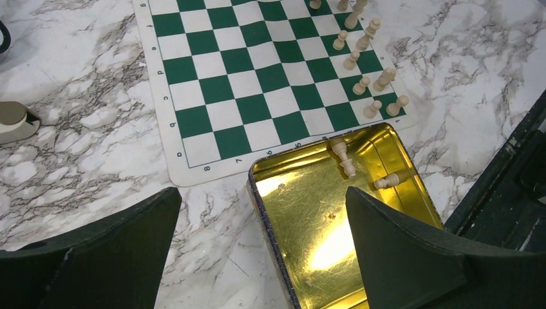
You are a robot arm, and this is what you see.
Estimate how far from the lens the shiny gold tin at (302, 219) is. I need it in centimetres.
31.1 centimetres
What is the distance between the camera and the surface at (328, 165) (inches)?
13.2 inches
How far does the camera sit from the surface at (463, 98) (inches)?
16.2 inches
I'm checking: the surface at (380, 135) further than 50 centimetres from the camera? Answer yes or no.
no
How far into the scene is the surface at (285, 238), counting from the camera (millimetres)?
301 millimetres
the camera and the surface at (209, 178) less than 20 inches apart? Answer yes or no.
yes
